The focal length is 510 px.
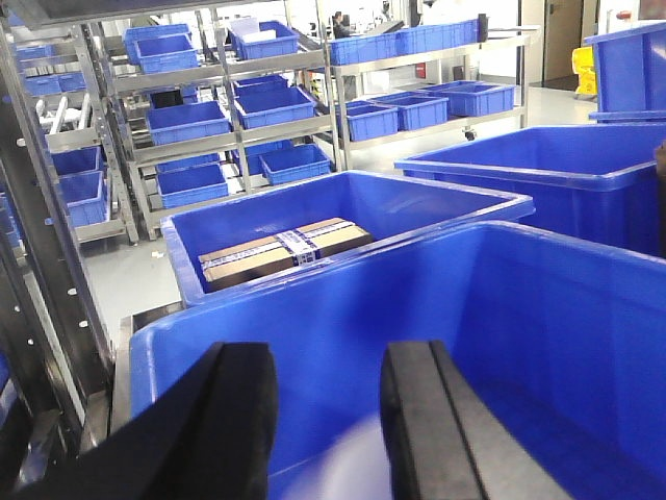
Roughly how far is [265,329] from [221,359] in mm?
323

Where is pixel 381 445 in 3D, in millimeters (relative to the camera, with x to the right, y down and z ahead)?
(54, 192, 458)

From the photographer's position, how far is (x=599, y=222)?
57.2 centimetres

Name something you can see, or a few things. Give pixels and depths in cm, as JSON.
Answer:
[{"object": "PVC pipe", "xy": [349, 470], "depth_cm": 44.0}, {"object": "cardboard box", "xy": [282, 251], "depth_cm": 81.2}, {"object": "large blue bin", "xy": [313, 302], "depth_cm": 43.5}]

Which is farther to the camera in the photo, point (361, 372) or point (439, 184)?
point (439, 184)

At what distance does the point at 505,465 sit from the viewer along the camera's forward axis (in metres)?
0.07

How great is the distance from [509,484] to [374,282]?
0.39 m

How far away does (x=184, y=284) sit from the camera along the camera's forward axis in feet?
1.56

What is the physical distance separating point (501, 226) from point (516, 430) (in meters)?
0.17

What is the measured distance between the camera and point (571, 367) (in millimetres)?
411

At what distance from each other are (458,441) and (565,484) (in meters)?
0.36

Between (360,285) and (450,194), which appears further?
(450,194)

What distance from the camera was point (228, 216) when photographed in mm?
884

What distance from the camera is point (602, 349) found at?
377 millimetres

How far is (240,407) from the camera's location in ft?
0.29

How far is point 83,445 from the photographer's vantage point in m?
0.61

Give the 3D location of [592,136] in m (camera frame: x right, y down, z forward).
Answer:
(0.509, -0.170, 0.970)

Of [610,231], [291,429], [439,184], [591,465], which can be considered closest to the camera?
[591,465]
